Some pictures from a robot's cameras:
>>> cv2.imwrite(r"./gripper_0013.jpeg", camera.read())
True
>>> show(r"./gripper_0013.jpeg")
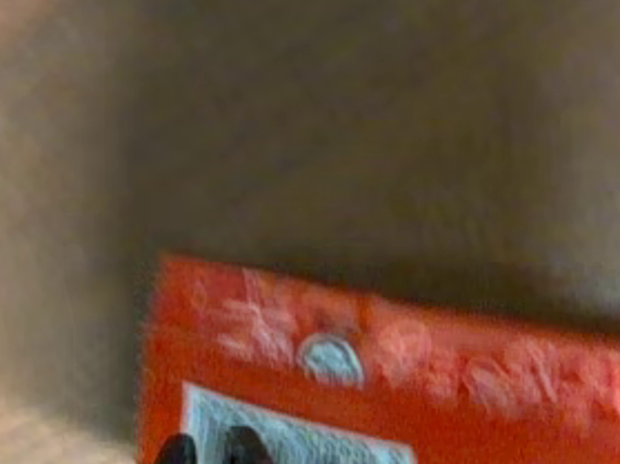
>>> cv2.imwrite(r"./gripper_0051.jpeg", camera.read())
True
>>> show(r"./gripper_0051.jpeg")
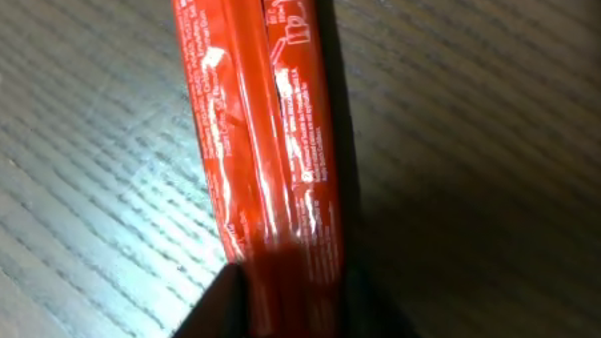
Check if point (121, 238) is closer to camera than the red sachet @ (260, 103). No.
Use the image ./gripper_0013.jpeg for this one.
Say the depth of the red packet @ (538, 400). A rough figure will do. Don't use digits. Nine centimetres.
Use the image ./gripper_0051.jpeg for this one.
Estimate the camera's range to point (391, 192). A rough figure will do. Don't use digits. Nine centimetres.
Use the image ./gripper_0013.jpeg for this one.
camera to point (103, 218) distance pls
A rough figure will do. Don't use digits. Eleven centimetres.
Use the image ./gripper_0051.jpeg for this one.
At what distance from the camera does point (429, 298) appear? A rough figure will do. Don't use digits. Ten centimetres.
